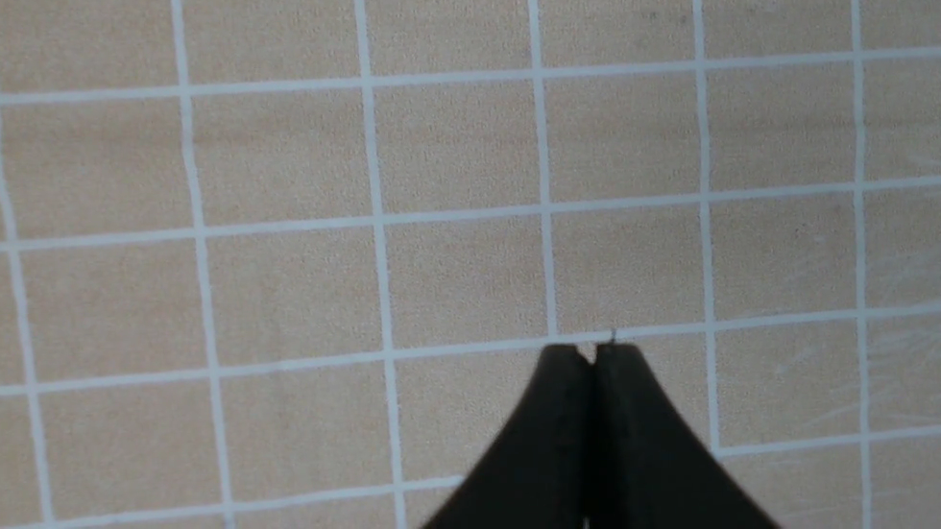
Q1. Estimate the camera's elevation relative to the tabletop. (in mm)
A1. About 243 mm.

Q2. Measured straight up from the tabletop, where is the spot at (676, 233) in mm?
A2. About 0 mm.

